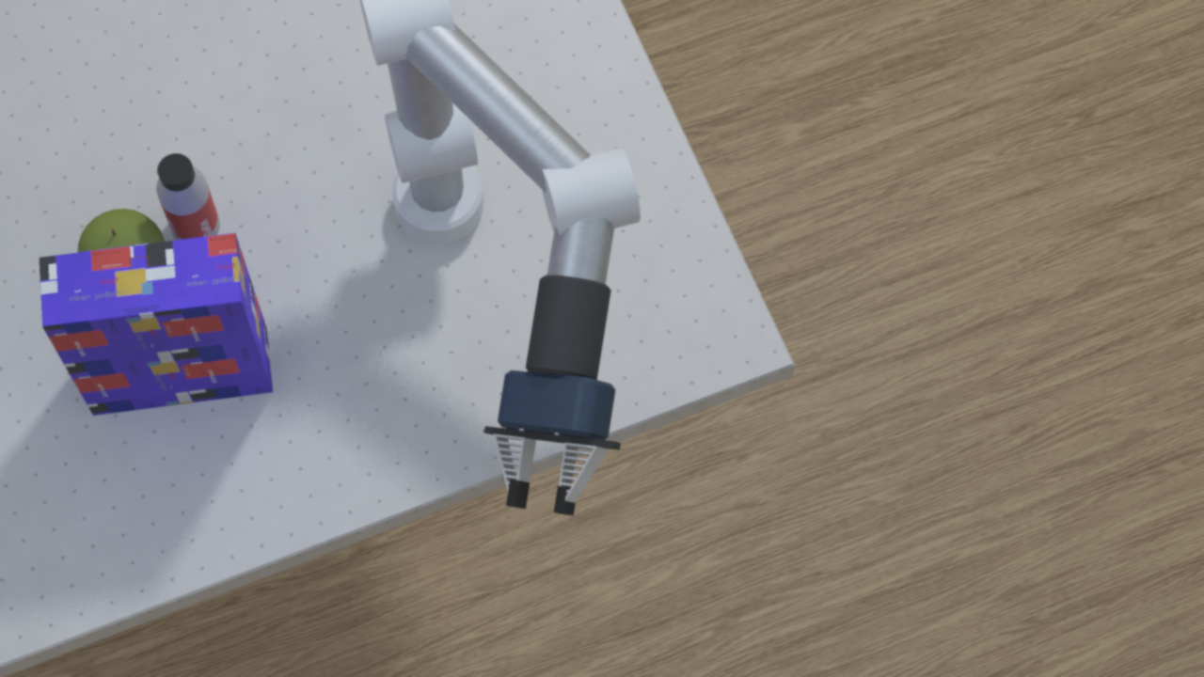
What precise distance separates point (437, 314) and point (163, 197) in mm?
257

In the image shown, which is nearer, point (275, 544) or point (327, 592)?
point (275, 544)

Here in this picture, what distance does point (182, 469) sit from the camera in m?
1.858

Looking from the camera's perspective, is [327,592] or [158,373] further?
[327,592]

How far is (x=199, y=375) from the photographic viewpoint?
182.8 cm

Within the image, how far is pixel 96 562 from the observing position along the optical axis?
1.825m

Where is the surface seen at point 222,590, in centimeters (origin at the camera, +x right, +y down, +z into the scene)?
(-32.1, 21.4, 184.0)

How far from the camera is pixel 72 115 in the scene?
1.988 meters

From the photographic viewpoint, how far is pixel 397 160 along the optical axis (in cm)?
181.6

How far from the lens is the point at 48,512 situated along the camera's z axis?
1.842 meters

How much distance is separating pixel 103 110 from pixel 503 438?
1.768 feet

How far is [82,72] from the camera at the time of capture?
2.005 metres

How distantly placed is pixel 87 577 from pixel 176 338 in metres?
0.230

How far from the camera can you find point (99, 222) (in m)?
1.875

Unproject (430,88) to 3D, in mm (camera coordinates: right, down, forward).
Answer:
(-140, -204, 1773)

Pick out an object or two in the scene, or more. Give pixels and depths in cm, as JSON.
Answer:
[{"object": "bottle", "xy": [185, 198], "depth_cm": 185.9}]

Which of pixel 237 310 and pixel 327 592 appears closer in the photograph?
pixel 237 310

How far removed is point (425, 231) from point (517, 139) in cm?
23.3
